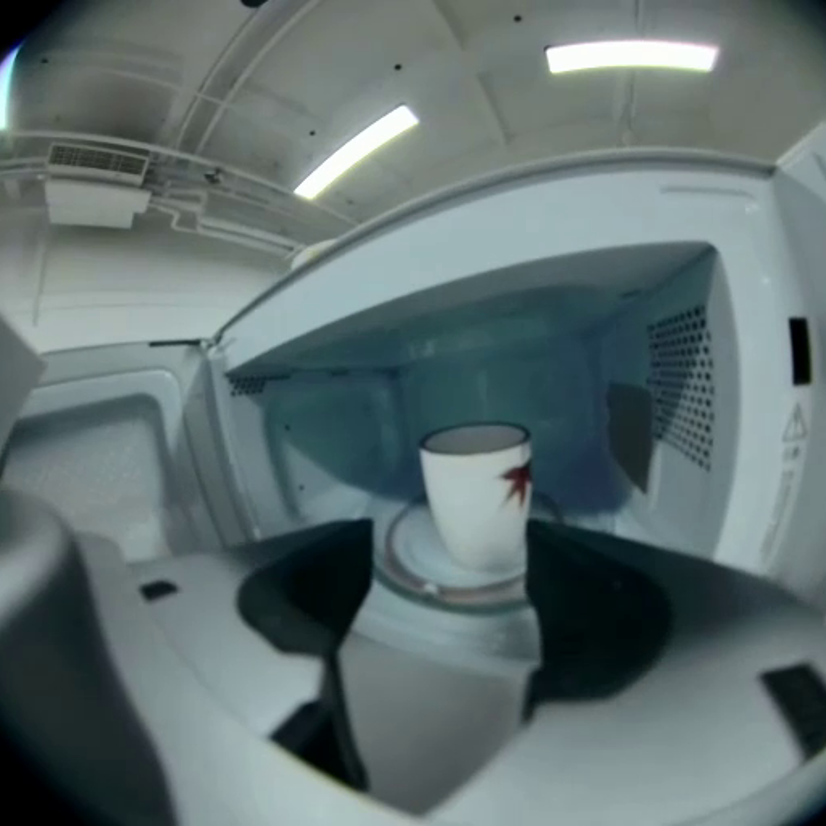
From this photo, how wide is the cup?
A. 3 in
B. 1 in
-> A. 3 in
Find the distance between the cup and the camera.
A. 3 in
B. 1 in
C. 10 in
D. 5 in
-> D. 5 in
